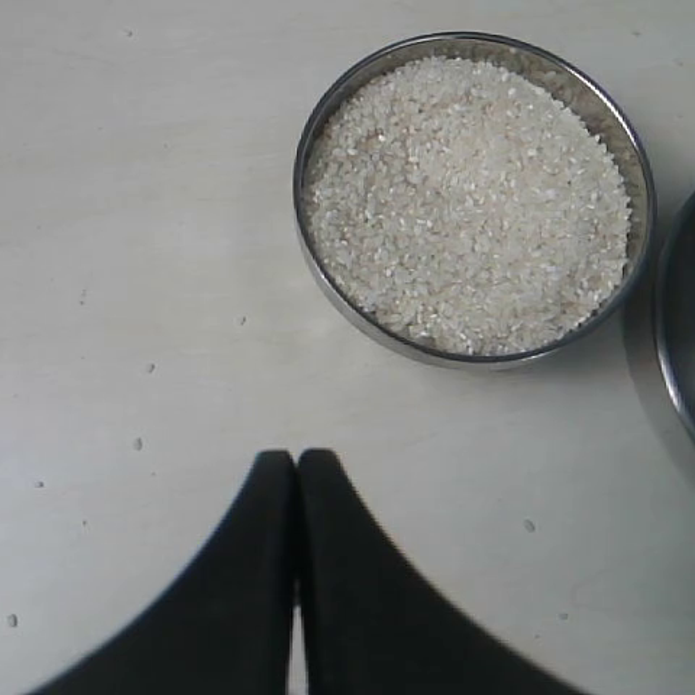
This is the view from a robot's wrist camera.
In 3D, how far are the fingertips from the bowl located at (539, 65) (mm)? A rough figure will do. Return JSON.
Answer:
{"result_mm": 242}
